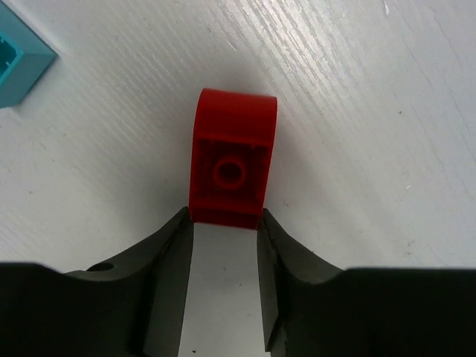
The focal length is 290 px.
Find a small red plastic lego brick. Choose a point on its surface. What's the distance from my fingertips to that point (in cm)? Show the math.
Where the fingertips would meet: at (225, 215), depth ≈ 14.9 cm
Small red plastic lego brick: at (235, 123), depth ≈ 11.3 cm
Ahead = object depth - fingertip depth = 11.3 - 14.9 = -3.6 cm
Right of the fingertips ≈ 0.5 cm
Down from the fingertips ≈ -4.0 cm
Distance = √(ahead² + right² + down²) = √((-3.6)² + 0.5² + (-4.0)²) = 5.4 cm
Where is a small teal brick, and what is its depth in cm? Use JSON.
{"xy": [25, 56], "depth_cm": 10.6}
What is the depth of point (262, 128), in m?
0.114
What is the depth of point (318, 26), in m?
0.119
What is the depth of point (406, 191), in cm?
14.6
